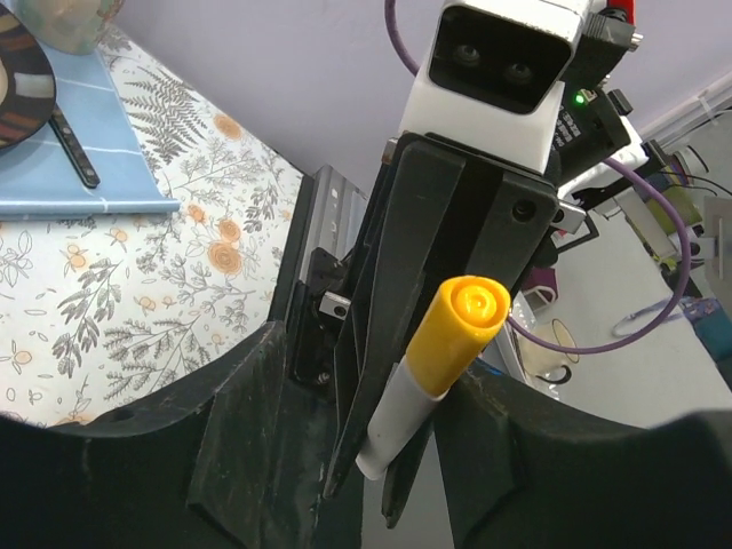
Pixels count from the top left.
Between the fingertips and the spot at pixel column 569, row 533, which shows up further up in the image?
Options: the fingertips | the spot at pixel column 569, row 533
the fingertips
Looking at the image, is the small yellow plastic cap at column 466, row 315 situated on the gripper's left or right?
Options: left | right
right
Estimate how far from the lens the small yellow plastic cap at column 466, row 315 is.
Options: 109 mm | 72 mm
72 mm
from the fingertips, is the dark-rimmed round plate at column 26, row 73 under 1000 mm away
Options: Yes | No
Yes
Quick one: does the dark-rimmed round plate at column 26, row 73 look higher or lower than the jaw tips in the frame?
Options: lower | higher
higher
